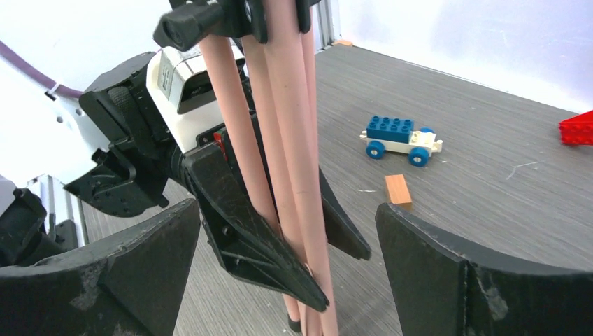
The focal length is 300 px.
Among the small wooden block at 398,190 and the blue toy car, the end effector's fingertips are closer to the small wooden block.
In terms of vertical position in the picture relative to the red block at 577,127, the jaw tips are further down.
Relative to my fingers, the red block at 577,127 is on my right.
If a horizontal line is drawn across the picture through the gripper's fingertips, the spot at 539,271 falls below it.
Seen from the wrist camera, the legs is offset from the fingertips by 0.4 centimeters to the right.
